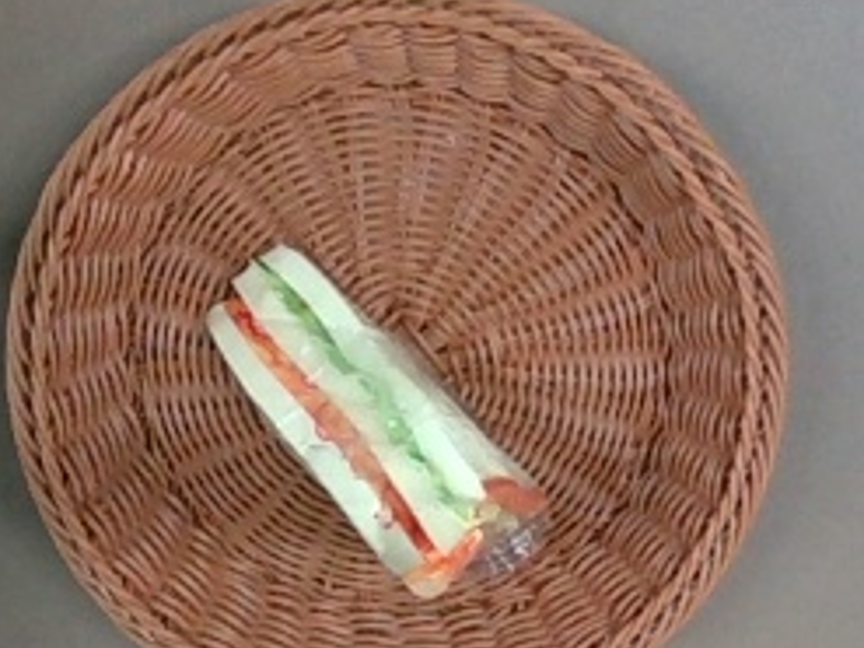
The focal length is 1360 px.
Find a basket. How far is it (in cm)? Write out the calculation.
Location: (491, 176)
Edges: (8, 360), (785, 360)
Size in the image = 785 - 8 = 777 px
True size ≈ 29.1 cm
Distance from the camera = focal length · true size / size in the image = 1360 · 29.1 / 777 = 50.9 cm
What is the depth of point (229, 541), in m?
0.57
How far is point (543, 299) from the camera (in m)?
0.54
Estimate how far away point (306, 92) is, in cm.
51.9
